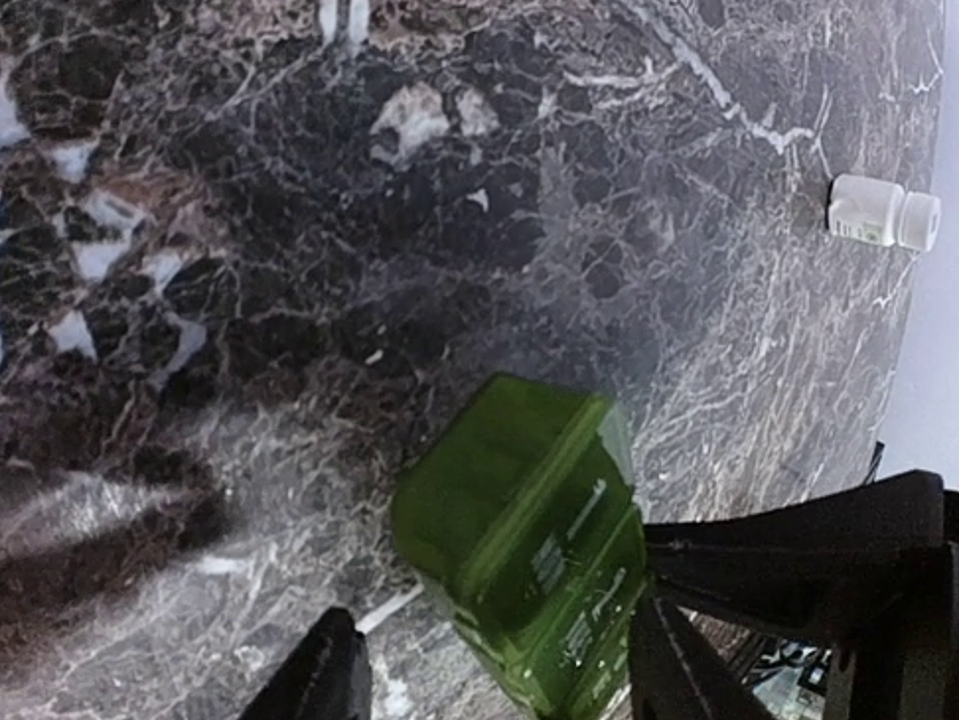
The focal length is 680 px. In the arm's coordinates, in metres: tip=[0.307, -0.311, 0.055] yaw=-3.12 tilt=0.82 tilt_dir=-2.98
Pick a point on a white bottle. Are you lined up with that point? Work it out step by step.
White bottle: at (869, 210)
Spot straight below the gripper: (502, 635)
Error right in the picture ≈ 0.259 m
Error up in the picture ≈ 0.019 m
Picture right, in the arm's axes = (cos(yaw), sin(yaw)) = (cos(-3.12), sin(-3.12)) = (-1.000, -0.022)
Picture up, in the arm's axes = (-sin(yaw), cos(yaw)) = (0.022, -1.000)
Move = error right × picture right + error up × picture up = 0.259 × (-1.000, -0.022) + 0.019 × (0.022, -1.000) = (-0.259, -0.025) m
Target = tip + move = (0.307, -0.311) + (-0.259, -0.025) = (0.048, -0.336) m
Length of the move = √((-0.259)² + (-0.025)²) = 0.260 m
Lined up (within 0.02 m)? 0.260 ≥ 0.02, so no
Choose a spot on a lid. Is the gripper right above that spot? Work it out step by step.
Lid: at (922, 210)
Spot straight below the gripper: (502, 635)
Error right in the picture ≈ 0.262 m
Error up in the picture ≈ 0.023 m
Picture right, in the arm's axes = (cos(yaw), sin(yaw)) = (cos(-3.12), sin(-3.12)) = (-1.000, -0.022)
Picture up, in the arm's axes = (-sin(yaw), cos(yaw)) = (0.022, -1.000)
Move = error right × picture right + error up × picture up = 0.262 × (-1.000, -0.022) + 0.023 × (0.022, -1.000) = (-0.261, -0.029) m
Target = tip + move = (0.307, -0.311) + (-0.261, -0.029) = (0.046, -0.340) m
Length of the move = √((-0.261)² + (-0.029)²) = 0.263 m
Lined up (within 0.02 m)? 0.263 ≥ 0.02, so no
